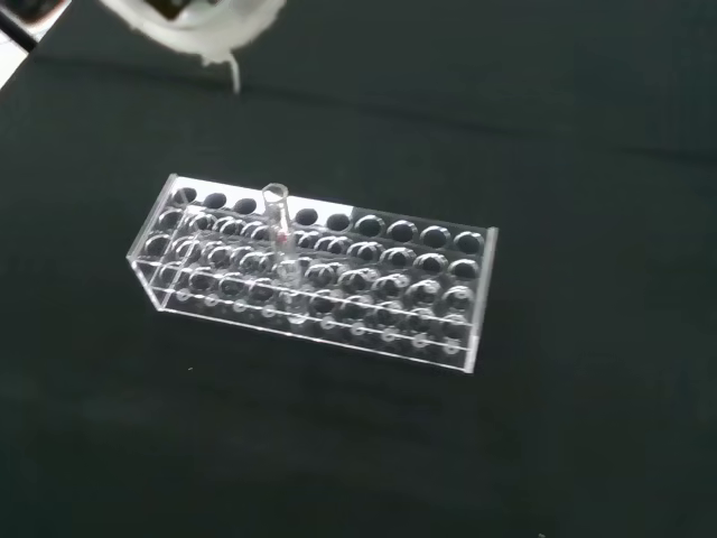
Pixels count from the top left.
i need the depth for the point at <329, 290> 49.7 cm
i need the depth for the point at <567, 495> 44.8 cm
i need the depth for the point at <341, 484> 45.7 cm
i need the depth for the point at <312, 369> 50.5 cm
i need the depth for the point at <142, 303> 54.2 cm
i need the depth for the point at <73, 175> 62.0 cm
